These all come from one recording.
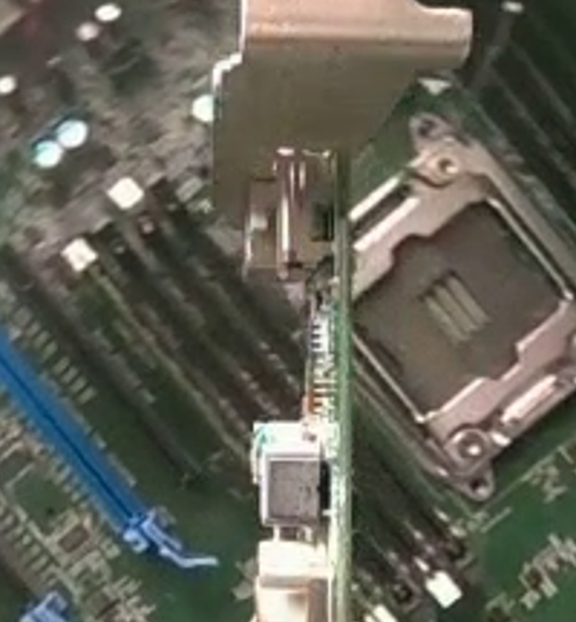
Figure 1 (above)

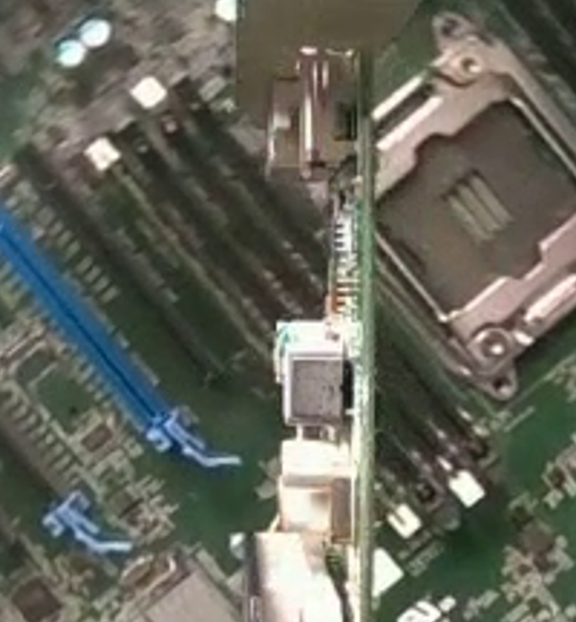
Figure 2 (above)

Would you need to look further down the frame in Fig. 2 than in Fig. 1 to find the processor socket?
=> no
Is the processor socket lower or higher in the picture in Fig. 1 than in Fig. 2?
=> lower
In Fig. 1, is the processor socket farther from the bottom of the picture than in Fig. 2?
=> no
